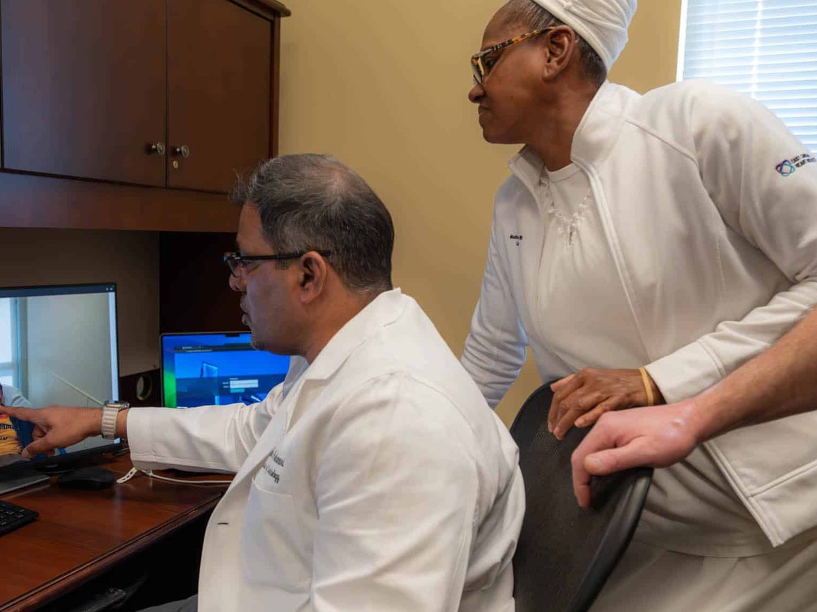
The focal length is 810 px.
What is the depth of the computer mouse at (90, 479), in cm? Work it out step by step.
Edge pixels: (56, 478), (116, 478)
Physical span ≈ 12.7 cm
Apparent span = 116 − 56 = 60 px
Depth = focal length × physical span ÷ apparent span = 810 × 12.7 ÷ 60 = 171.4 cm
